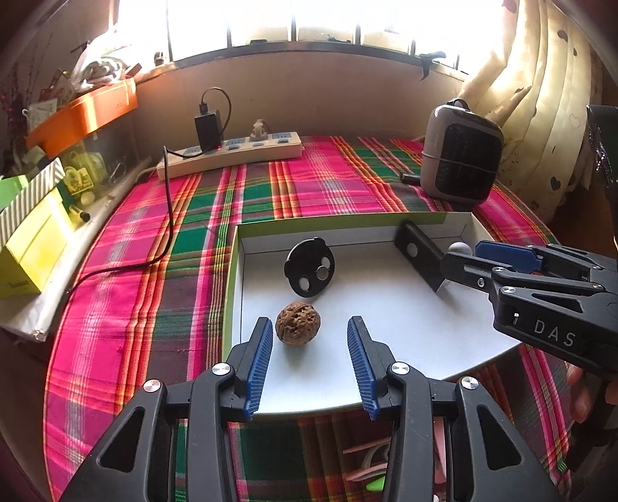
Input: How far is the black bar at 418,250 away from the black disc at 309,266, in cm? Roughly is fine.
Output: 10
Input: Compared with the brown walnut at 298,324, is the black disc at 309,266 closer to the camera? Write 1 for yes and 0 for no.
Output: 0
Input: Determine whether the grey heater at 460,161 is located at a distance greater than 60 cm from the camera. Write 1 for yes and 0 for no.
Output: 0
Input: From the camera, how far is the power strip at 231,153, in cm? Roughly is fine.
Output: 34
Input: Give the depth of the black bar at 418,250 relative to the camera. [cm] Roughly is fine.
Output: 19
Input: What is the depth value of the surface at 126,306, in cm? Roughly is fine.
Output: 17
